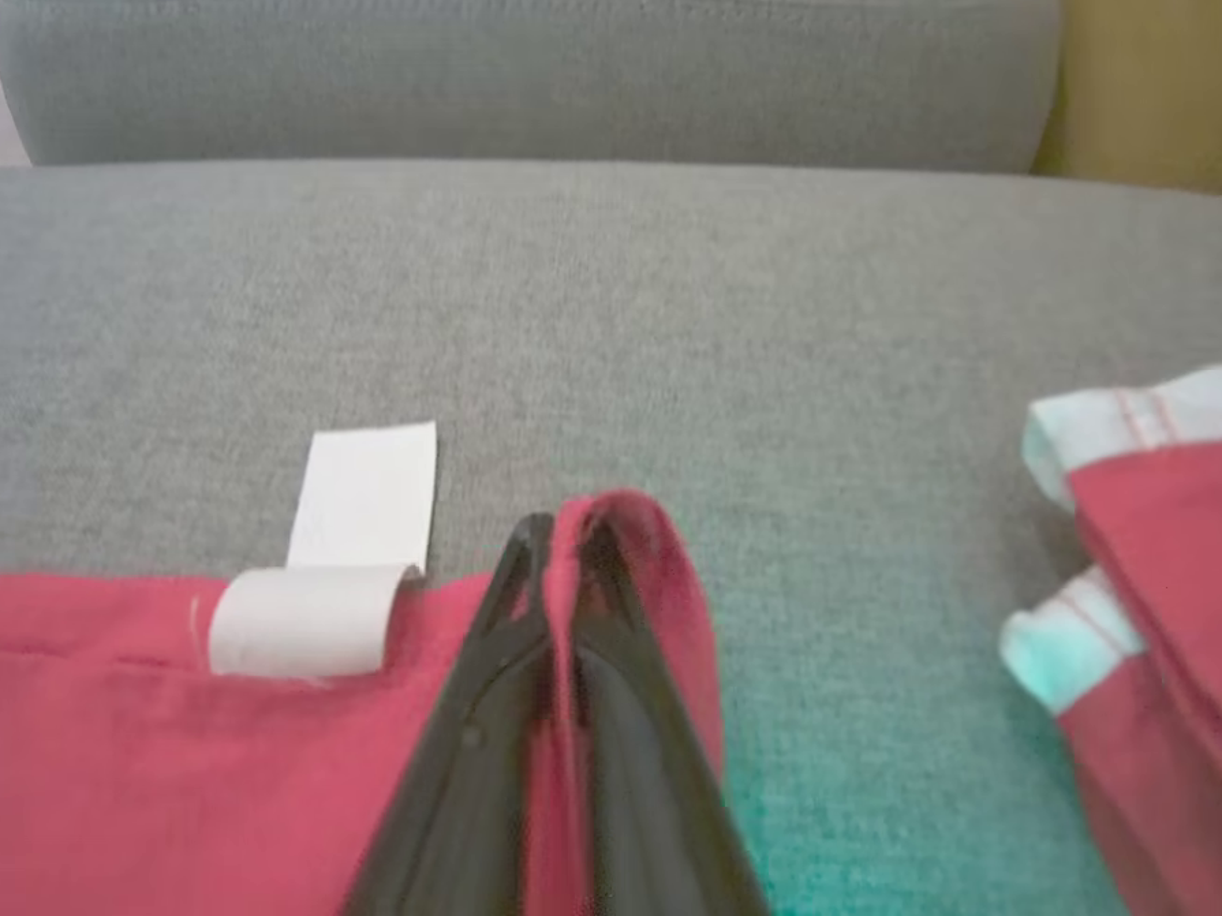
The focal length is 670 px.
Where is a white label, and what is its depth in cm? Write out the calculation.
Pixel: (359, 493)
Edge pixels: (300, 492), (434, 494)
Size in the image = √((434 − 300)² + (494 − 492)²) = 134 px
Physical size ≈ 2.6 cm
Distance = focal length × physical size / size in the image = 670 × 2.6 / 134 = 13.0 cm
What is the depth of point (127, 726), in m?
0.10
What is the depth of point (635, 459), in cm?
13.0
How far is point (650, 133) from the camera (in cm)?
30.6
